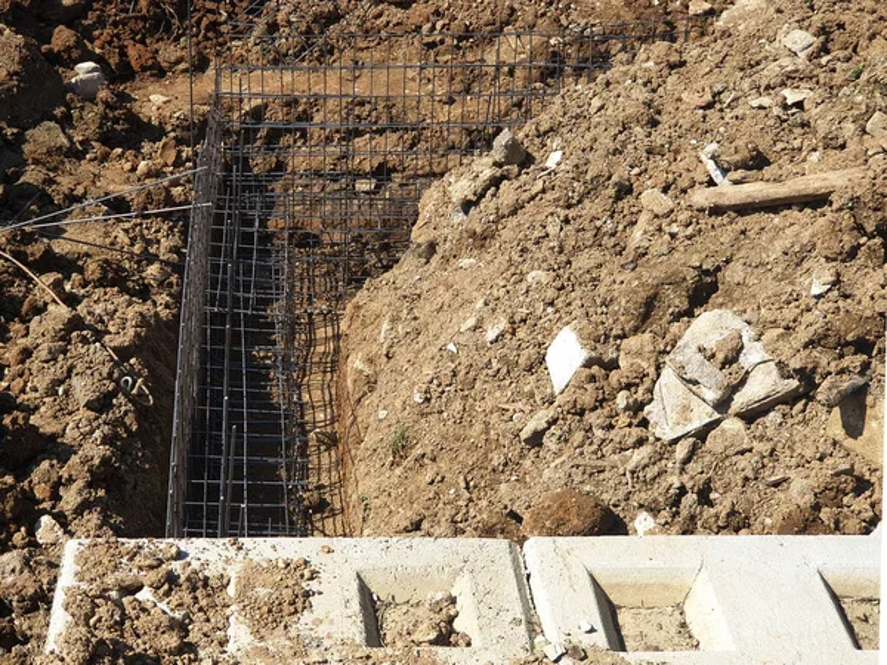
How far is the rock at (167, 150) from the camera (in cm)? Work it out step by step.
Edges: (169, 138), (169, 166)
Real span ≈ 21.2 cm
Span in pixels = 166 - 138 = 28 px
Focal length ≈ 1260 px
Distance = focal length * real span / span in pixels = 1260 * 21.2 / 28 = 954.0 cm
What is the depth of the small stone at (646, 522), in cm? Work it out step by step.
Edges: (633, 526), (659, 526)
Real span ≈ 12.6 cm
Span in pixels = 659 - 633 = 26 px
Distance = focal length * real span / span in pixels = 1260 * 12.6 / 26 = 610.6 cm
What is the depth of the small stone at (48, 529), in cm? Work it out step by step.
Edges: (48, 514), (48, 545)
Real span ≈ 15.4 cm
Span in pixels = 545 - 514 = 31 px
Distance = focal length * real span / span in pixels = 1260 * 15.4 / 31 = 625.9 cm
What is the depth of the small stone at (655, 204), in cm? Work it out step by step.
Edges: (641, 193), (671, 212)
Real span ≈ 20.3 cm
Span in pixels = sqrt((671 - 641)^2 + (212 - 193)^2) = 36 px
Distance = focal length * real span / span in pixels = 1260 * 20.3 / 36 = 710.5 cm
